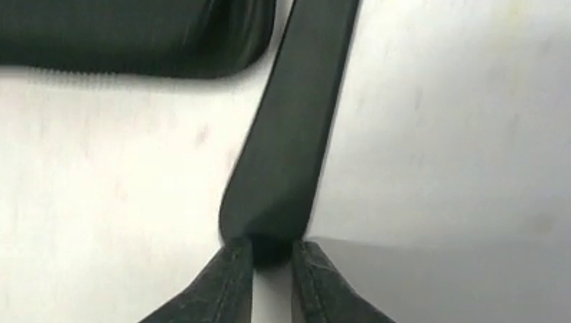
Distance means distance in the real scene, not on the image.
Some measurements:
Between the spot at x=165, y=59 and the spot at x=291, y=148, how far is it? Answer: 35 mm
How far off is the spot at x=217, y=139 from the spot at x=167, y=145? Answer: 13 mm
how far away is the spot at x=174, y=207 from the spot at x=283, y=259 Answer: 30 mm
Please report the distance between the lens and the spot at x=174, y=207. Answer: 156 mm
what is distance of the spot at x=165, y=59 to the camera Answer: 143 mm
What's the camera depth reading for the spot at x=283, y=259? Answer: 150 mm
